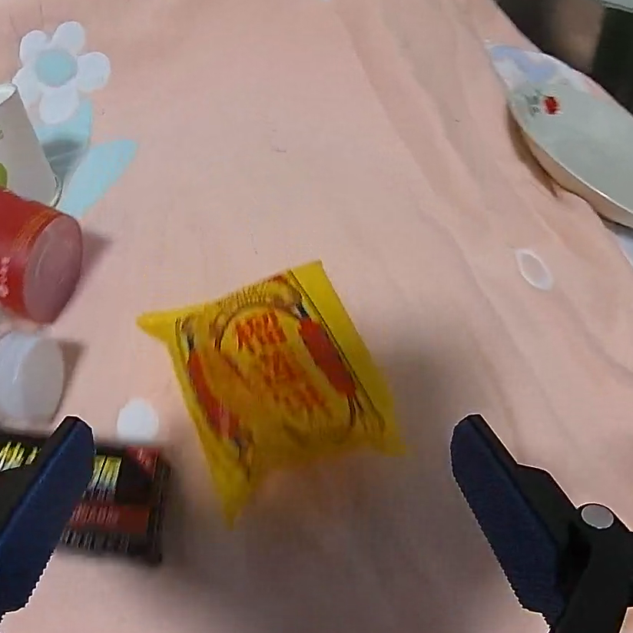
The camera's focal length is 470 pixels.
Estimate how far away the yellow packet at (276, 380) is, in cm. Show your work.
Actual size ≈ 6.9 cm
Edges: (191, 417), (363, 344)
Size in pixels = √((363 - 191)² + (417 - 344)²) = 187 px
Depth = focal length × actual size / size in pixels = 470 × 6.9 / 187 = 17.3 cm
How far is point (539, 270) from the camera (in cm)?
23.4
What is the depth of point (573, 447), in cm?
16.3
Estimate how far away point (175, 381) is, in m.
0.207
